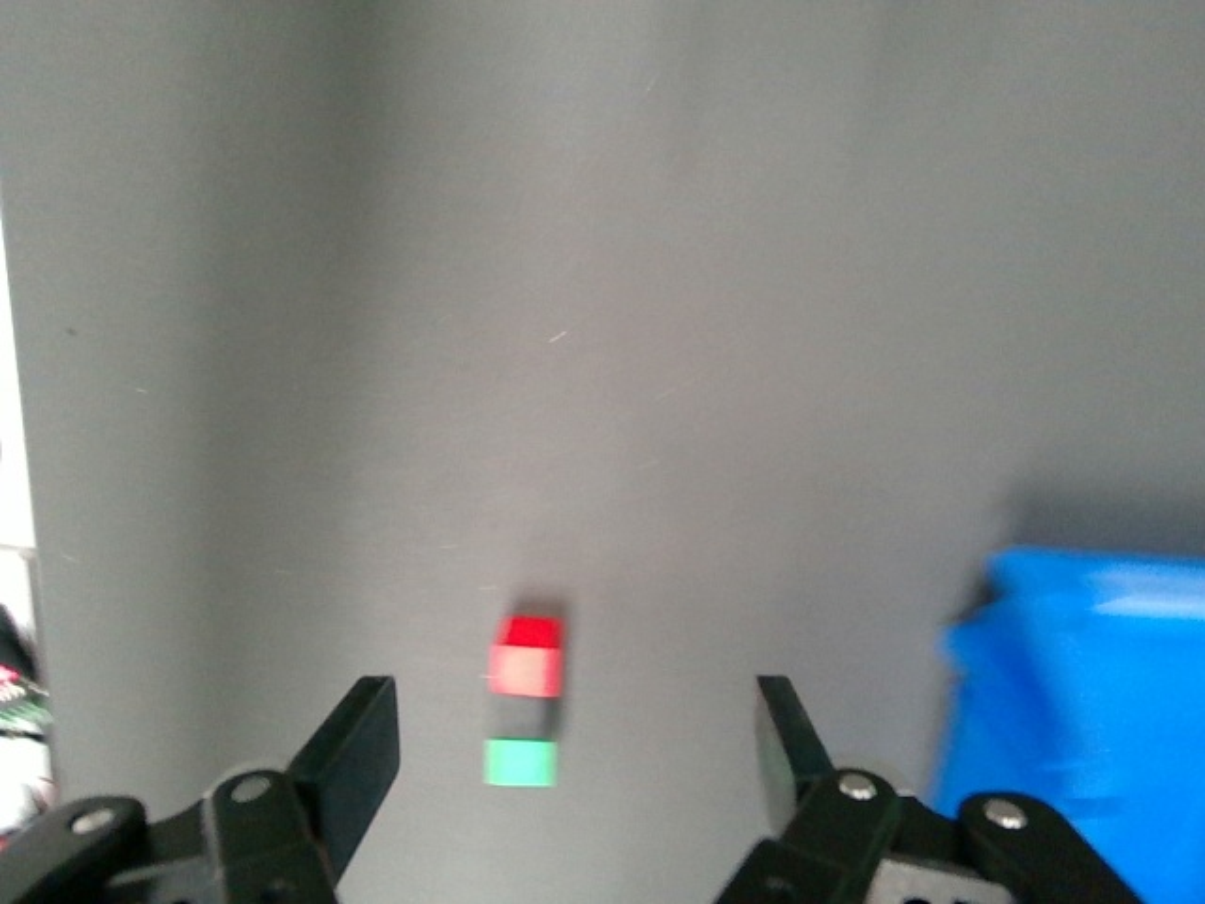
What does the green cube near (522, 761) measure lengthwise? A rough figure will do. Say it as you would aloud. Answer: five centimetres
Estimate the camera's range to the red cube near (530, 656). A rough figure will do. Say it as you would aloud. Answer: forty-four centimetres
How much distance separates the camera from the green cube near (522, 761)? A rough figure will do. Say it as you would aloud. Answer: forty-eight centimetres
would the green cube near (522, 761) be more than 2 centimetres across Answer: yep
